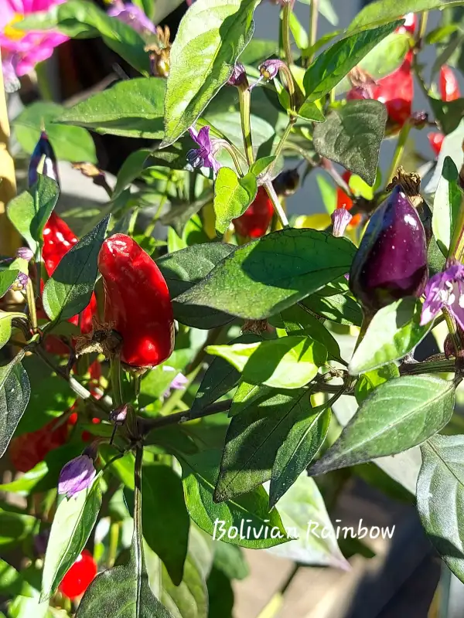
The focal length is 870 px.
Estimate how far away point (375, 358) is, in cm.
17.9
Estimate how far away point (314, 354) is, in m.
0.207
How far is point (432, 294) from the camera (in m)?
0.187
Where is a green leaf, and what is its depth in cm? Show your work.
Pixel: (272, 273)
Edges: (178, 301), (353, 246)
Apparent size = sqrt((353 - 178)^2 + (301 - 246)^2) = 183 px
Actual size: about 3.9 cm
Distance from the camera = focal length * actual size / apparent size = 870 * 3.9 / 183 = 18.5 cm
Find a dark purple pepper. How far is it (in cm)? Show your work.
Pixel: (390, 255)
Edges: (376, 310), (400, 187)
Apparent size = sqrt((400 - 376)^2 + (310 - 187)^2) = 125 px
Actual size: about 2.6 cm
Distance from the camera = focal length * actual size / apparent size = 870 * 2.6 / 125 = 18.1 cm
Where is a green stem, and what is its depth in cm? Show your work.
Pixel: (246, 122)
Edges: (242, 87), (250, 164)
Apparent size = sqrt((250 - 242)^2 + (164 - 87)^2) = 77 px
Actual size: about 2.1 cm
Distance from the camera = focal length * actual size / apparent size = 870 * 2.1 / 77 = 23.7 cm
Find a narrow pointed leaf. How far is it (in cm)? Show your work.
Pixel: (391, 421)
Edges: (309, 472), (453, 384)
Apparent size = sqrt((453 - 309)^2 + (472 - 384)^2) = 169 px
Actual size: about 3.6 cm
Distance from the camera = focal length * actual size / apparent size = 870 * 3.6 / 169 = 18.5 cm
